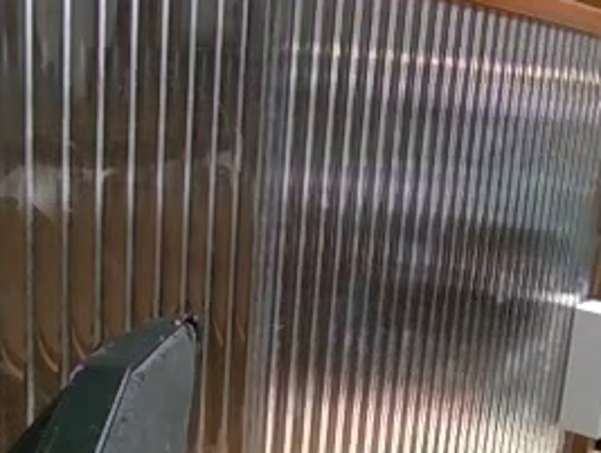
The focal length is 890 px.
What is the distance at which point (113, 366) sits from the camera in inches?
3.51

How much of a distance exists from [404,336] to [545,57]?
0.417 ft

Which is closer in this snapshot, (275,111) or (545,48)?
(275,111)

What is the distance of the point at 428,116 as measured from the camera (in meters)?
0.292

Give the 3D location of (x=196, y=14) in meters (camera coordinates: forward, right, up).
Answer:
(0.216, -0.024, 0.049)

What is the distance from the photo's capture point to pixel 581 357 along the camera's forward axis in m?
0.393

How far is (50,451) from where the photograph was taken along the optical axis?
0.077 metres

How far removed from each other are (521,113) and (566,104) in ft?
0.118

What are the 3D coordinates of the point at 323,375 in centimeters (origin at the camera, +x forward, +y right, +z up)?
(27.0, 0.7, -4.5)

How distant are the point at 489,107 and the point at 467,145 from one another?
0.059 ft

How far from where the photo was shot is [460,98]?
30.4cm

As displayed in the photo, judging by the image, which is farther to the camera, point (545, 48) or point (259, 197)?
point (545, 48)

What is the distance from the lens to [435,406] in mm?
319

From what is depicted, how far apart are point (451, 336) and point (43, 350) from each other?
6.63 inches

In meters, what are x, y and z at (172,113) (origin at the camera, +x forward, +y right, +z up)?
(0.214, -0.029, 0.026)

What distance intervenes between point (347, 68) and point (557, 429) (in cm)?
23.0

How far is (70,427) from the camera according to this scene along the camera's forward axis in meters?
0.080

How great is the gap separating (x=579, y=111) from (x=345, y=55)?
0.507ft

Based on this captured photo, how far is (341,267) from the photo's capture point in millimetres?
269

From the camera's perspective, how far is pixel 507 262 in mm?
347
